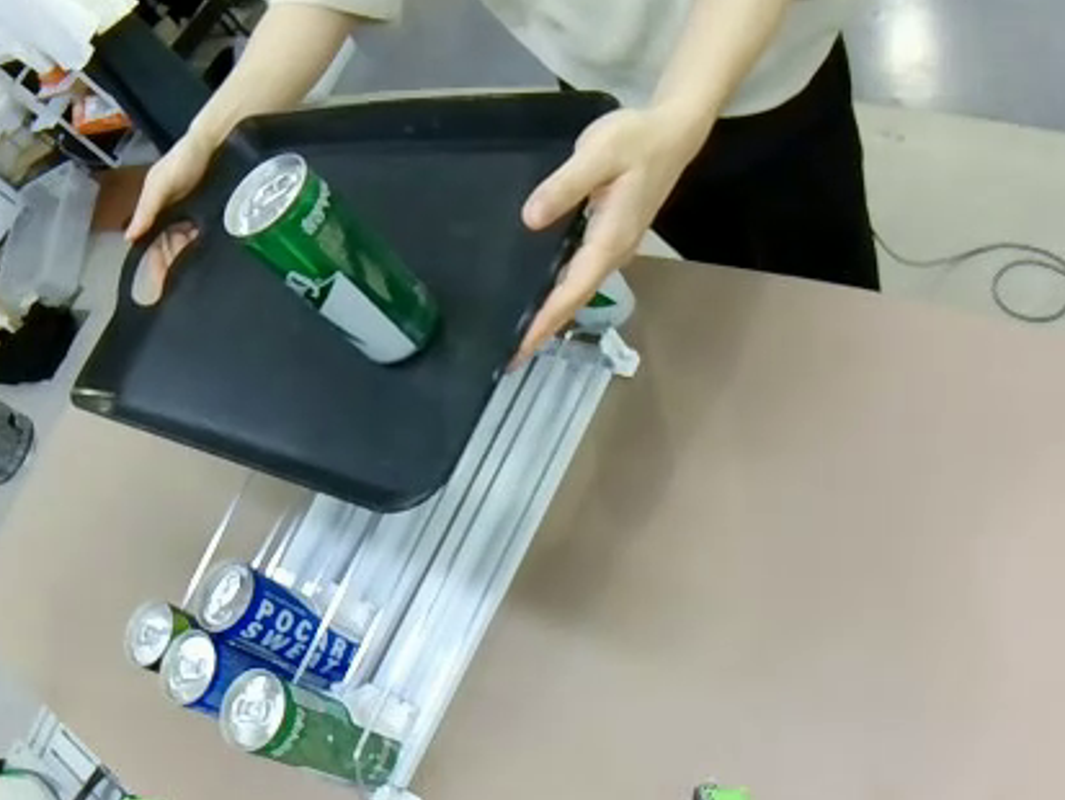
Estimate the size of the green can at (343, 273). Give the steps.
True size ~ 13.9 cm
Endpoints: (246, 176), (420, 349)
Size in the image = sqrt((420 - 246)**2 + (349 - 176)**2) = 245 px
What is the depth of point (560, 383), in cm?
71.0
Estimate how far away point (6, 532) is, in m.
1.075
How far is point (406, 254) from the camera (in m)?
0.598
